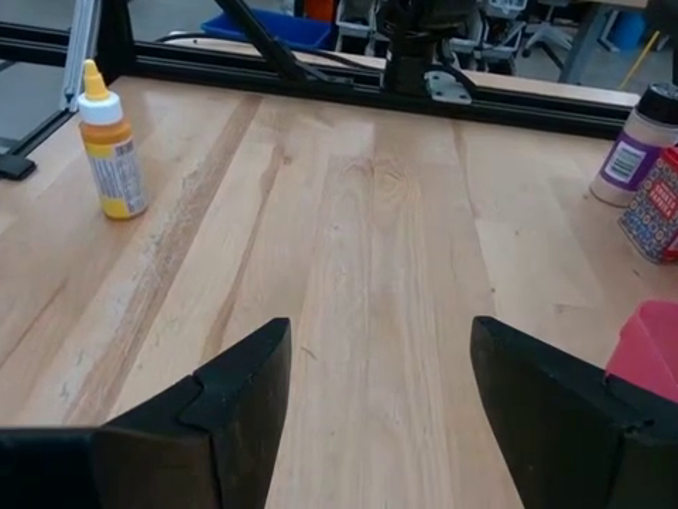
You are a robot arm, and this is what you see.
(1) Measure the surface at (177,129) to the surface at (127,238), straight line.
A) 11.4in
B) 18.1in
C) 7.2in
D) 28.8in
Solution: C
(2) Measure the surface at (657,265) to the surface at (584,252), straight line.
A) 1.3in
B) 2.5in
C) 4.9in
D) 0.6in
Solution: B
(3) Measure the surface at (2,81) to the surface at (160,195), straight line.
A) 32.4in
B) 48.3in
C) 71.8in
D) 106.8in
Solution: D
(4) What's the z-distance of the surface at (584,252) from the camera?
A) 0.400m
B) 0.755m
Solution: A
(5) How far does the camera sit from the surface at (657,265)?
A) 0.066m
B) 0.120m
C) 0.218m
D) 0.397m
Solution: D
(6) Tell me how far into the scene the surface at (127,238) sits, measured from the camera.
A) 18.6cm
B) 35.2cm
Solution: B
